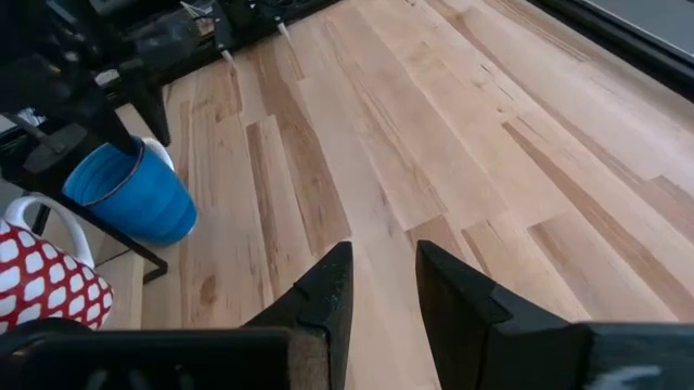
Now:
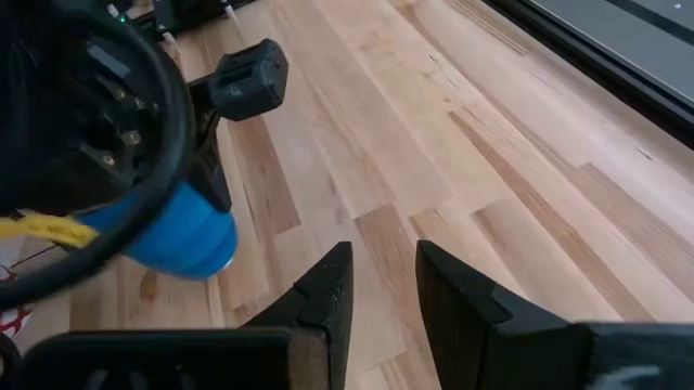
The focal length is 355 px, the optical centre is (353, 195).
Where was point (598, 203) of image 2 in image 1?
[672, 219]
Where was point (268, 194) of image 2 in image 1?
[320, 205]
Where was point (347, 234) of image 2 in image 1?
[398, 246]
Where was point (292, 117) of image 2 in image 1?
[342, 129]
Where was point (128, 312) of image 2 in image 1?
[190, 314]
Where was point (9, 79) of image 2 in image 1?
moved
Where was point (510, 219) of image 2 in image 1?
[570, 234]
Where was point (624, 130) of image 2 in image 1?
out of view
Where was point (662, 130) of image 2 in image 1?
out of view
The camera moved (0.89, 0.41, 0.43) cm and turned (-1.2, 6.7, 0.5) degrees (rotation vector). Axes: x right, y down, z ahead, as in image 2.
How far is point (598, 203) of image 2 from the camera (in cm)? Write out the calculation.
In image 1: (672, 219)
Lens distortion: small
With the camera's turn undone = (672, 219) rotated by (1.2, -6.7, -0.5) degrees = (604, 207)
Disparity in x = 604 - 598 = 6 px, too small to triangulate
Estimated depth ~ 28.0 cm
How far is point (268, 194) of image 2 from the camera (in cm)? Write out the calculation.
In image 1: (320, 205)
Lens distortion: small
With the camera's turn undone = (320, 205) rotated by (1.2, -6.7, -0.5) degrees = (278, 198)
Disparity in x = 278 - 268 = 10 px
Pixels from centre = 278 - 353 = -75 px
Depth = (focal length * move right - pixels from centre * move ahead) / disparity = (355 * 0.89 - (-75) * 0.43) / 10 = (315.95 - (-32.25)) / 10 = 348.2 / 10 = 34.8 cm
